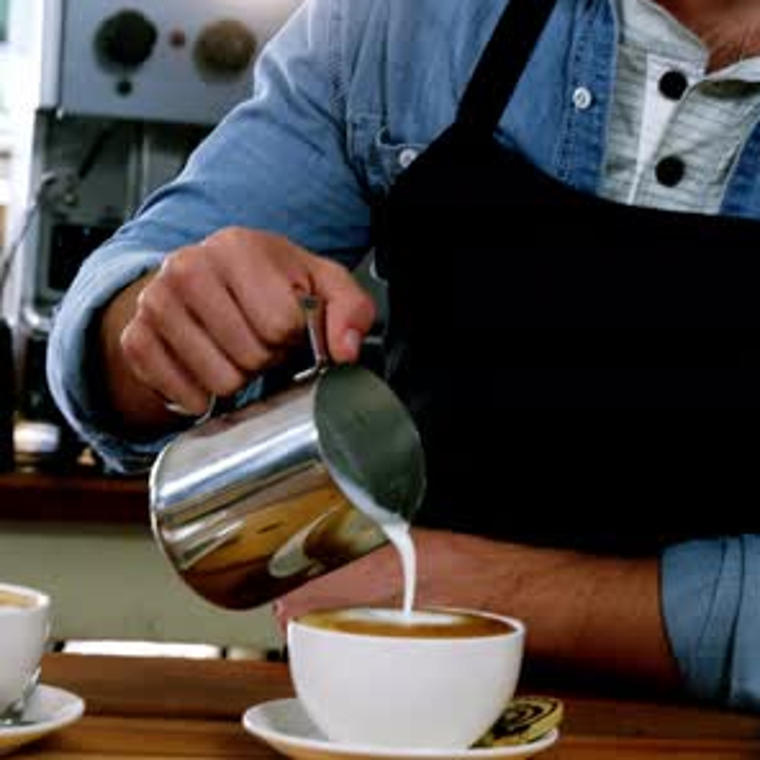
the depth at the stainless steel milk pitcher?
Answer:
5.3 feet
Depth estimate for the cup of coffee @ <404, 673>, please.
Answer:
5.1 feet
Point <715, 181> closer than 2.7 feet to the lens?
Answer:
no
